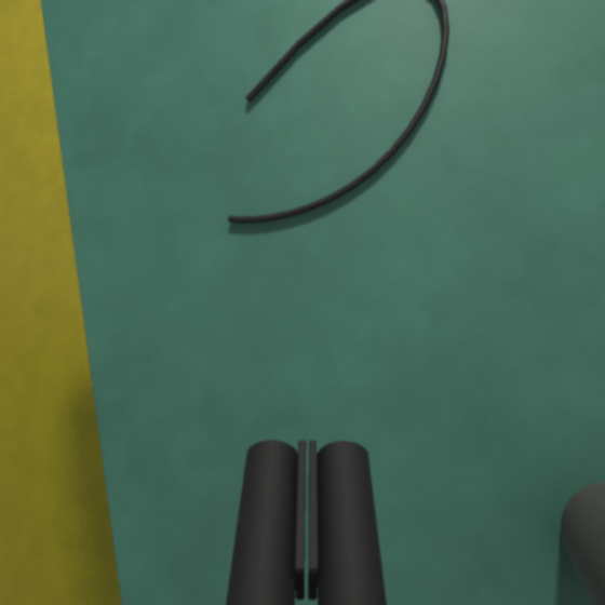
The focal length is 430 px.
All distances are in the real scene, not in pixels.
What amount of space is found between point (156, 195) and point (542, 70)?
0.268 m

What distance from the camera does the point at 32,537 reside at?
1.030 meters

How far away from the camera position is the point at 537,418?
0.794 feet

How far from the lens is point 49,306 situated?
43.58 inches

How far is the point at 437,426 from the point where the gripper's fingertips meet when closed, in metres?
0.173

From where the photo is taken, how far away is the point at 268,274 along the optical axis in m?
0.288

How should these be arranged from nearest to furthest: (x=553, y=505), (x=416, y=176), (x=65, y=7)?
(x=553, y=505), (x=416, y=176), (x=65, y=7)

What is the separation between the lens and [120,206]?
0.320m

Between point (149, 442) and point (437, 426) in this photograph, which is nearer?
point (437, 426)

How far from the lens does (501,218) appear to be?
0.855ft

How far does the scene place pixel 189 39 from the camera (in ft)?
1.070

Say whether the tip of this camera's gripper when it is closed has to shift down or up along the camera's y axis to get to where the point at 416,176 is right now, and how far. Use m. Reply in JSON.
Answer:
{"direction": "up", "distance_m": 0.117}

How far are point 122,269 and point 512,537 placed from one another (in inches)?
11.79

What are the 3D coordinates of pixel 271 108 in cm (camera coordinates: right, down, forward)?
(-2.2, -13.7, 30.4)

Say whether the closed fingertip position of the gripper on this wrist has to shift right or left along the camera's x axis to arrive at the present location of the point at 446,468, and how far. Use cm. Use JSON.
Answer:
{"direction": "right", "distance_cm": 8.2}

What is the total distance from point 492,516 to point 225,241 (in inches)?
9.22

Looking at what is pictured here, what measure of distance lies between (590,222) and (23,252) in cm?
128.2

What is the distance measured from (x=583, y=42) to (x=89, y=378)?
1.108 m

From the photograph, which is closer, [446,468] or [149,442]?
[446,468]

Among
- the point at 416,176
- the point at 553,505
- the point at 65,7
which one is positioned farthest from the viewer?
the point at 65,7

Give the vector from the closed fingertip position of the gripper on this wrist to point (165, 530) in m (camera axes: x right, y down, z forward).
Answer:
(-0.090, 0.112, 0.177)

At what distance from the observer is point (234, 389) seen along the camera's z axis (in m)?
0.282

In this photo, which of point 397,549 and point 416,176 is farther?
point 416,176

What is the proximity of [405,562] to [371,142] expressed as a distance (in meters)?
0.258

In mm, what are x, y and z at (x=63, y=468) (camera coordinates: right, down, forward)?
(-576, 399, 1037)

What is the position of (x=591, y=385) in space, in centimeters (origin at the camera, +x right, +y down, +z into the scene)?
(16.0, 4.6, 23.9)

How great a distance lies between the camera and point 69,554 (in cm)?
100.4
